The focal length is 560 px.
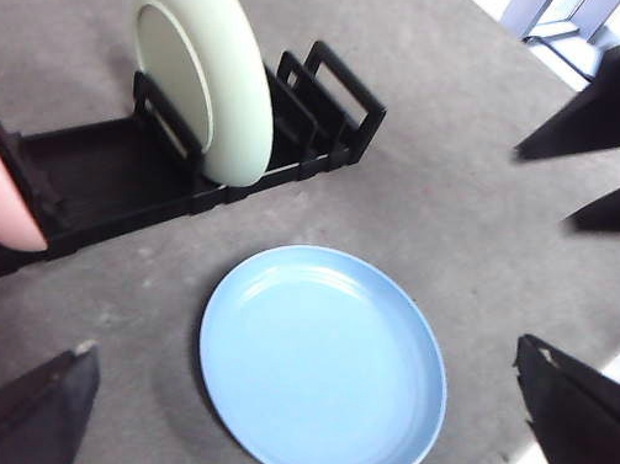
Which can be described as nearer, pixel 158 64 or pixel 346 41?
pixel 158 64

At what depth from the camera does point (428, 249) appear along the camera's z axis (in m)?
0.586

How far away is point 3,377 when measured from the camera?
36.9cm

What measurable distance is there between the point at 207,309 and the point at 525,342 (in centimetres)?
32.3

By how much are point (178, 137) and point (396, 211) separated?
0.251 meters

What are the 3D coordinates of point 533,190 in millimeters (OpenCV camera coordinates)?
(285, -54, 718)

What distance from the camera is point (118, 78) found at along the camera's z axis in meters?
0.581

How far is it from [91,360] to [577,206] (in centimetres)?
72.9

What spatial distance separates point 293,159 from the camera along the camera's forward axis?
0.575m

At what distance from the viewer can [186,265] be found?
0.472 metres

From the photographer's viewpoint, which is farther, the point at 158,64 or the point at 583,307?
the point at 583,307

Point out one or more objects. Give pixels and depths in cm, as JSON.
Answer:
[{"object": "blue plate", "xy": [323, 363], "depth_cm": 45.4}, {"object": "rack", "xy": [152, 176], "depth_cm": 50.8}]

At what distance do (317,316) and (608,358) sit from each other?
321mm

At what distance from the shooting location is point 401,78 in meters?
0.776

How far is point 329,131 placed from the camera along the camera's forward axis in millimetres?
583

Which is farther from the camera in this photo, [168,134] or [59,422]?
[168,134]

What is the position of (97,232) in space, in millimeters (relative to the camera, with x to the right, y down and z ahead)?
(-168, 0, 445)

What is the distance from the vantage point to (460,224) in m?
0.628
